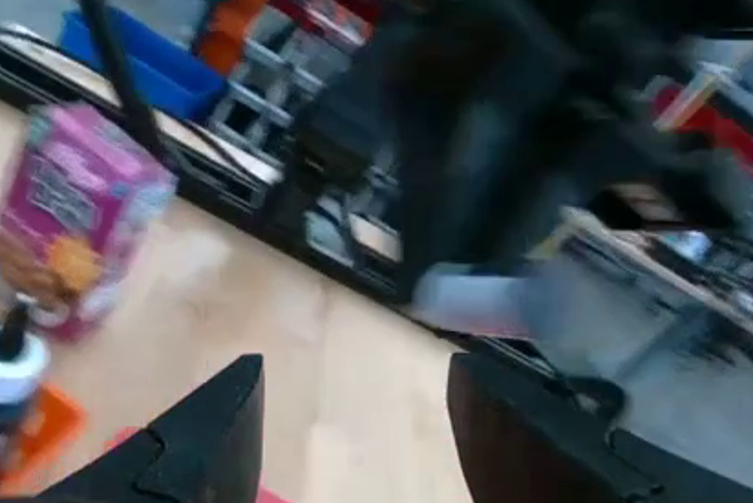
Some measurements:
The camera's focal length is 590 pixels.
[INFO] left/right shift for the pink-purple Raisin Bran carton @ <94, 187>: 11.6 cm left.
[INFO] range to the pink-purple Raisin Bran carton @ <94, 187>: 30.3 cm.
